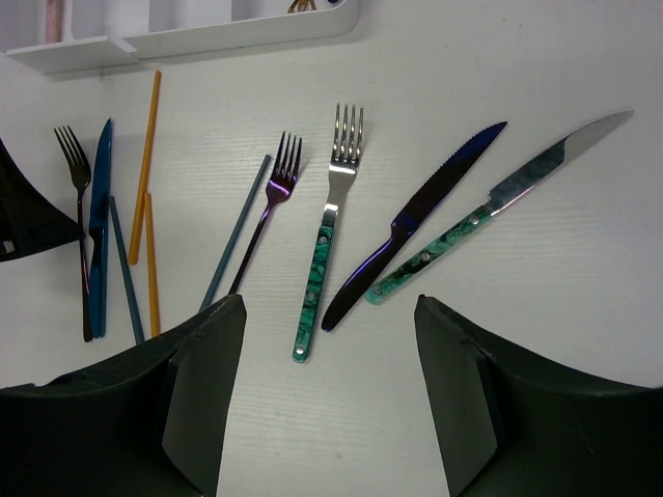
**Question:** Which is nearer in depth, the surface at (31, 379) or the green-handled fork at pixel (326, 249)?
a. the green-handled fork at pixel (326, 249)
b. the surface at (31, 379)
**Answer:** a.

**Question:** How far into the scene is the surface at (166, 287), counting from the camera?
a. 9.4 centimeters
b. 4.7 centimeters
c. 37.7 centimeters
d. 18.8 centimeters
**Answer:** c.

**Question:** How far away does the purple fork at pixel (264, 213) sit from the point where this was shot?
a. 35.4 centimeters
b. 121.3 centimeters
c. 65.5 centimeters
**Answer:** a.

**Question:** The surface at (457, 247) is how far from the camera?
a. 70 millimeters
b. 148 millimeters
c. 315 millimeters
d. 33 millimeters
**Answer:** c.

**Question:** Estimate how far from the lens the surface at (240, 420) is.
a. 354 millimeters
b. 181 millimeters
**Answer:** a.

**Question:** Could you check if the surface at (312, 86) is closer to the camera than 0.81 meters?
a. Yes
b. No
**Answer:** a.

